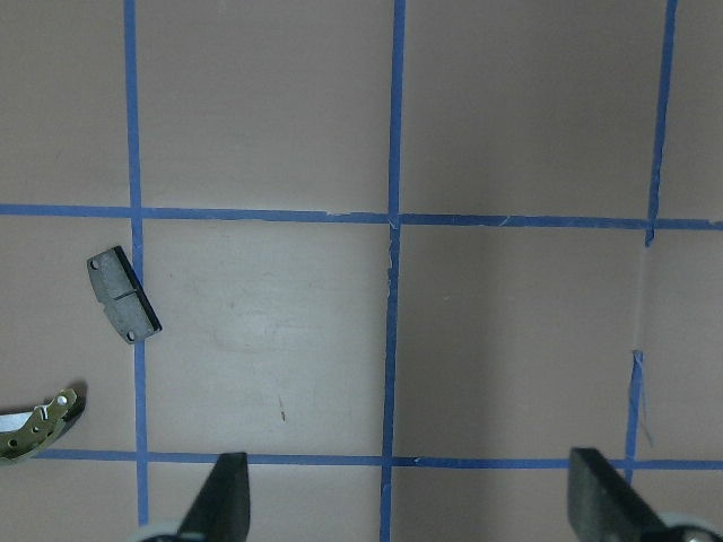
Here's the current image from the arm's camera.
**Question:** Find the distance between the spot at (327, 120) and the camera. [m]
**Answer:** 0.477 meters

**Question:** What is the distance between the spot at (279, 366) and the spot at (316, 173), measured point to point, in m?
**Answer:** 0.187 meters

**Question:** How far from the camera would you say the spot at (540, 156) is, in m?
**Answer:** 0.482 meters

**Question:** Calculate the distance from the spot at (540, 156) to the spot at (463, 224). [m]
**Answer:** 0.093 meters

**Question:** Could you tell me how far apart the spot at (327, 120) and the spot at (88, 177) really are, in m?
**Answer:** 0.226 meters

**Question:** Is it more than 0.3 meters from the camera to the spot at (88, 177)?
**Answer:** Yes

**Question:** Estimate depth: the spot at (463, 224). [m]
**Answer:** 0.489 meters

